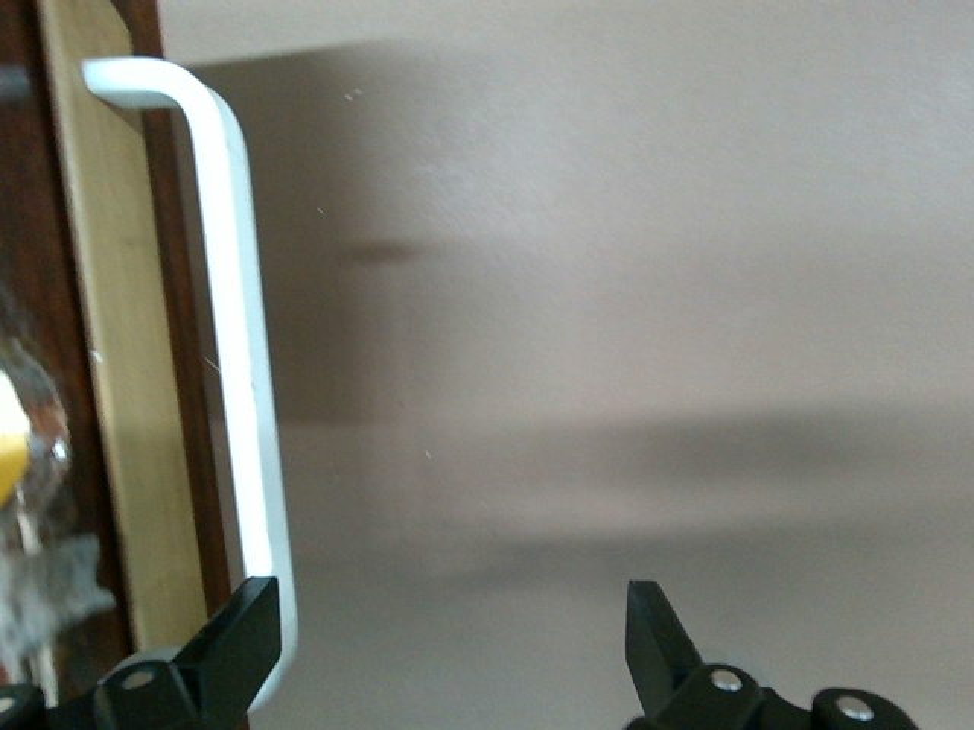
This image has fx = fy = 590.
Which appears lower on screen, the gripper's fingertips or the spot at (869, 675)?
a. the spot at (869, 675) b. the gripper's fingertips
a
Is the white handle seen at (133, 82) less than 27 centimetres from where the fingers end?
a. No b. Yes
b
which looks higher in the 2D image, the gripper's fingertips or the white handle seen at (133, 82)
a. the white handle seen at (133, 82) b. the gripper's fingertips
a
